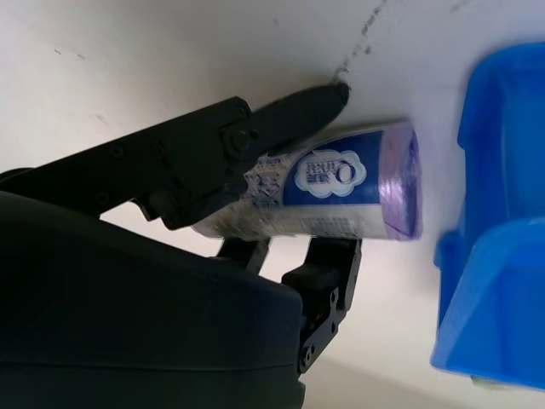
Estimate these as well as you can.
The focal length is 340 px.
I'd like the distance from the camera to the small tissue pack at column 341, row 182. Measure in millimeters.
Roughly 126 millimeters
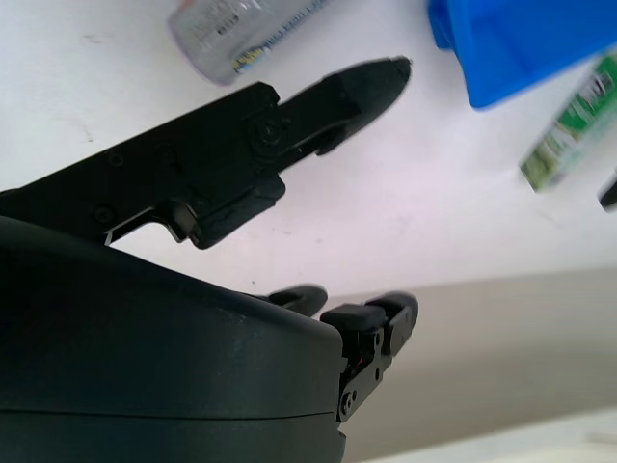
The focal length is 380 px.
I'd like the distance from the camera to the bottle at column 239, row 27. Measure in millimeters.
Roughly 221 millimeters
